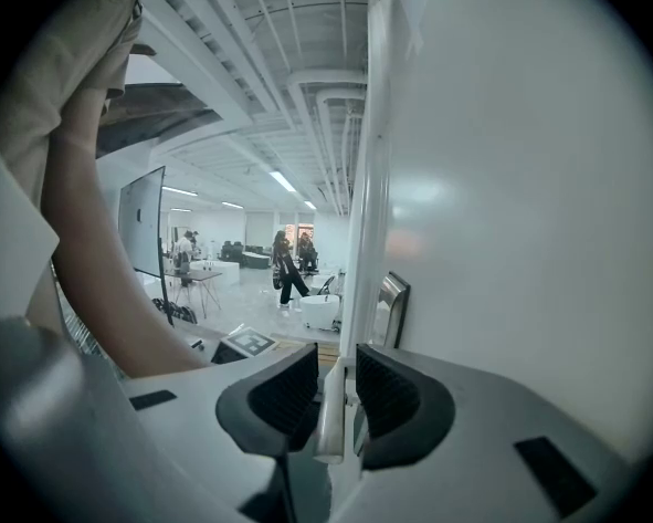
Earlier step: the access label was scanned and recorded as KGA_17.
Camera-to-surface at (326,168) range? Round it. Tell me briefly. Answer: Depth: 236 cm.
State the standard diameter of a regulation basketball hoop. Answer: 18 inches (about 46 cm)
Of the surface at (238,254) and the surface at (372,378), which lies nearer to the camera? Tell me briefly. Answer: The surface at (372,378) sits closer.
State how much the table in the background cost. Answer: Can't tell its price from the photo.
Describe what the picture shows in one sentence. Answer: A gripper with black ridged fingers is at a metallic bar beside a white panel, with someone's arm on the left and people in a bright white room beyond.
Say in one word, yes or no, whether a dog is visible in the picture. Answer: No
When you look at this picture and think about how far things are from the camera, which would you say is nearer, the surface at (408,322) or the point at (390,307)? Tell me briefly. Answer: The surface at (408,322) is closest.
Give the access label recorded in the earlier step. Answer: KGA_17
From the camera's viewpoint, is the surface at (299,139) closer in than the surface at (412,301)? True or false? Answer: false
